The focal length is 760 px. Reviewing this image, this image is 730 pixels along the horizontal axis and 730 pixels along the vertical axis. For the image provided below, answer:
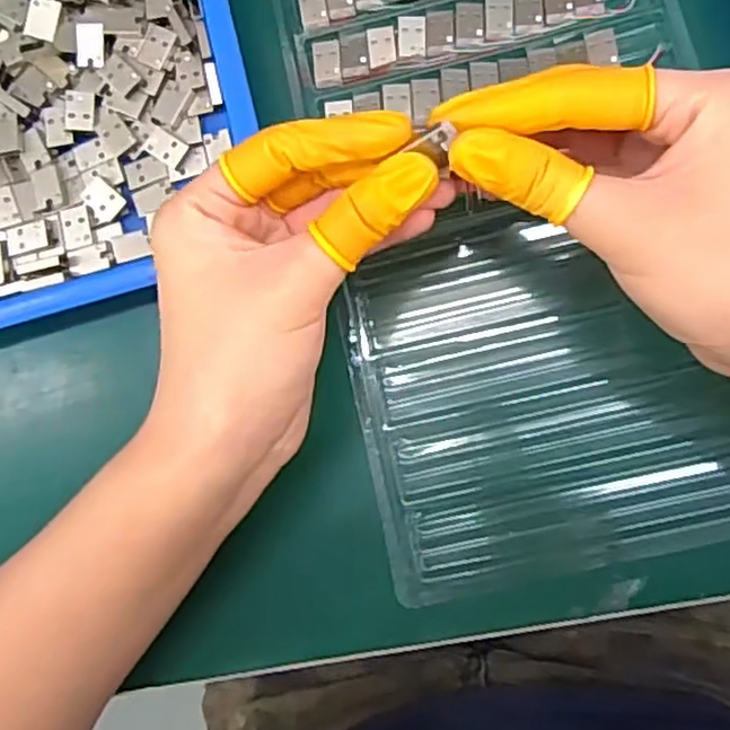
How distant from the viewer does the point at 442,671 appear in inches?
18.46

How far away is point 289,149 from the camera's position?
0.740ft

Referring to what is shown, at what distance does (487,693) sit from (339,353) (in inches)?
9.33

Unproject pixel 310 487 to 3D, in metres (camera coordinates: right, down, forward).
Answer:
(-0.021, 0.046, 0.313)

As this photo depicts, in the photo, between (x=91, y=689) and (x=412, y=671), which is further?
(x=412, y=671)

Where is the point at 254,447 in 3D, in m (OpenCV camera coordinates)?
(-0.034, 0.023, 0.240)

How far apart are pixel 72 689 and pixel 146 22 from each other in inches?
9.99

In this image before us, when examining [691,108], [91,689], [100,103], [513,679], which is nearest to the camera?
[691,108]

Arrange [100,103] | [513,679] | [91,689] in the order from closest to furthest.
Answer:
[91,689] < [100,103] < [513,679]

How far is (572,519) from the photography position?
30.2cm

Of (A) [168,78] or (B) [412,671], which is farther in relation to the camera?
(B) [412,671]

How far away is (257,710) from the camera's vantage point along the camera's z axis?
477 mm

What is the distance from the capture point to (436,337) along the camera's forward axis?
0.311 m

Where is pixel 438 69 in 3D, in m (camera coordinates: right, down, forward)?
(0.031, -0.124, 0.300)

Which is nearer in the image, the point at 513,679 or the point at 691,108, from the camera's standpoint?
the point at 691,108

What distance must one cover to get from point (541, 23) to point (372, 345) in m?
0.150

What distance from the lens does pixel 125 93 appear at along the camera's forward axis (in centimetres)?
31.2

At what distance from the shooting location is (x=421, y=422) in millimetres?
307

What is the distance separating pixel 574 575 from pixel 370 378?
0.347 ft

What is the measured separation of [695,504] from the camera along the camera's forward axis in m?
0.294

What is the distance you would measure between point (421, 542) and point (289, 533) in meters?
0.053

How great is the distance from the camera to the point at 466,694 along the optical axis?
17.54 inches

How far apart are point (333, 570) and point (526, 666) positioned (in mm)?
211
